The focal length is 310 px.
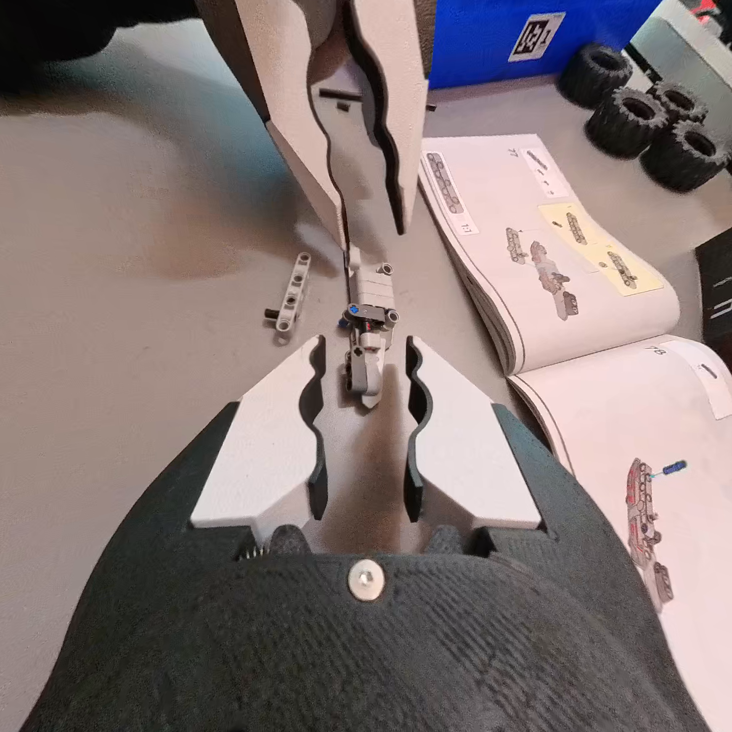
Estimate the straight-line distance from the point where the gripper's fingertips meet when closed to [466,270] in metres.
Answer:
0.09

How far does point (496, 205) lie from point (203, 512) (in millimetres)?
254

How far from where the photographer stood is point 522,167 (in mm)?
245

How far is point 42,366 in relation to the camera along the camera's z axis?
0.474ft

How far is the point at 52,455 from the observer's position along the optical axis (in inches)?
5.23

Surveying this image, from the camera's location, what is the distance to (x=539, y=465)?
73 mm

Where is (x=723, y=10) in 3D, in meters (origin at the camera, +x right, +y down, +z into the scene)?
(1.499, -1.488, 1.287)

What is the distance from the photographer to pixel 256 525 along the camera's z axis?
62 mm

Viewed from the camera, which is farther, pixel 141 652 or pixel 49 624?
pixel 49 624

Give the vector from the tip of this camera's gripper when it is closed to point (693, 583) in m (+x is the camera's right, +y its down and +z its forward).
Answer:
(0.164, 0.123, 0.001)

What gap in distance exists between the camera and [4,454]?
0.13 m

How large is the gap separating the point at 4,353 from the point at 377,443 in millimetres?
181

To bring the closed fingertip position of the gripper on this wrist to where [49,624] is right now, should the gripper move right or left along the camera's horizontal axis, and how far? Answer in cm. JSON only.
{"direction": "left", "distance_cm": 11.8}

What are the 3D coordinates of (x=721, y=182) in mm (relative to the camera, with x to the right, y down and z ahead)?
(327, -169, 283)

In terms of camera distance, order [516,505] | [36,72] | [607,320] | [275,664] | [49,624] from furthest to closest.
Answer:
[36,72] → [607,320] → [49,624] → [516,505] → [275,664]

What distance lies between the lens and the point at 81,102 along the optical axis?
203 mm

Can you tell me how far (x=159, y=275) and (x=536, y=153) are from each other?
29.7 cm

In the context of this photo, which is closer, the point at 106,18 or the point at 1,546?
the point at 1,546

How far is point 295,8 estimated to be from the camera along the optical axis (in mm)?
119

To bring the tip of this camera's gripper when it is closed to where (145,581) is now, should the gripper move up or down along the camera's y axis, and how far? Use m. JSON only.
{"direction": "down", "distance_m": 0.051}

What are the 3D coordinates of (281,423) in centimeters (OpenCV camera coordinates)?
(-2.3, 1.6, 8.5)

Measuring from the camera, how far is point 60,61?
21.3cm

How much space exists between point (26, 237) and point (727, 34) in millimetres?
2504

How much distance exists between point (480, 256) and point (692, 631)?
0.22 metres

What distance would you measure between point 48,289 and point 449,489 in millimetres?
213

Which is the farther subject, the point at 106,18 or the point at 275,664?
the point at 106,18

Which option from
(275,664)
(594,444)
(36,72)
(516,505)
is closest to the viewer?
(275,664)
